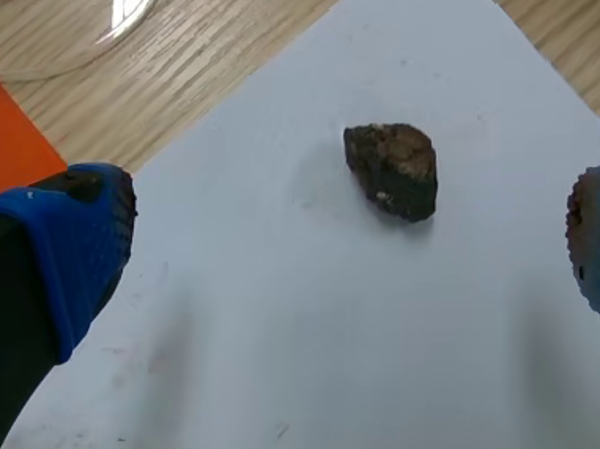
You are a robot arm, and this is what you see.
> Give the depth of the white paper sheet located at x=311, y=393 relative to the camera.
It's roughly 0.159 m from the lens.
> What is the depth value of the small dark brown rock located at x=389, y=167?
Maybe 0.145 m.
> Find the depth of pixel x=460, y=169.
Roughly 0.166 m from the viewpoint.
> Camera distance of pixel x=191, y=300?
Looks like 0.159 m.
> Estimate depth: pixel x=347, y=413.
Maybe 0.159 m.
> What is the distance between the small dark brown rock located at x=389, y=167 and the white paper sheet located at x=311, y=393, measured point to point?
Best guess: 0.061 m.
